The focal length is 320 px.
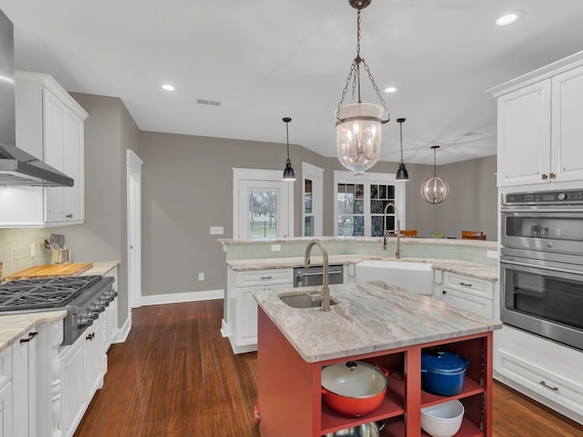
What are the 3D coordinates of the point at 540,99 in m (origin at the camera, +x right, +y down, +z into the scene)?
(1.81, -0.86, 2.25)

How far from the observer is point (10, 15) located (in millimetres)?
2217

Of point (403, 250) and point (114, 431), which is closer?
point (114, 431)

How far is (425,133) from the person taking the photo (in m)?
5.12

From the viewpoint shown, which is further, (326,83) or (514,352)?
(326,83)

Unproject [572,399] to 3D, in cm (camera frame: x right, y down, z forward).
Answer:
(187, 121, 205)

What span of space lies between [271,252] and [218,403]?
5.69 feet

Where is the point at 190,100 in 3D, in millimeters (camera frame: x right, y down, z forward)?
(-1166, -1364, 3773)

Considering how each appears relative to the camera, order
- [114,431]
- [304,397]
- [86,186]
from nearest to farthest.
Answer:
[304,397], [114,431], [86,186]

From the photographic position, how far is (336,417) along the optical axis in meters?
1.30

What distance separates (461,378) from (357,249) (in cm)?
271

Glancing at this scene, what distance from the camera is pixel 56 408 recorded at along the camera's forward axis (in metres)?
1.81

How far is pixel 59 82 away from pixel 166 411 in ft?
10.5

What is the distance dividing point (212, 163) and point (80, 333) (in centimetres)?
379

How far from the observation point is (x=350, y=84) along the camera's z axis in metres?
3.27

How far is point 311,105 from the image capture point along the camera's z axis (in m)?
3.89

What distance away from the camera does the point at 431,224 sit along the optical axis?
836cm

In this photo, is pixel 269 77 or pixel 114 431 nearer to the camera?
pixel 114 431

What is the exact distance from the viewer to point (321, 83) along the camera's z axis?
3232mm

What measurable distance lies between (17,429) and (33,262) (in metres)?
1.87

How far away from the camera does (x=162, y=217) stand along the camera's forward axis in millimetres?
5183

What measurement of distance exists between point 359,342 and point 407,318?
403mm

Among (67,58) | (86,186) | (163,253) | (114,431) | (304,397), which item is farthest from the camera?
(163,253)
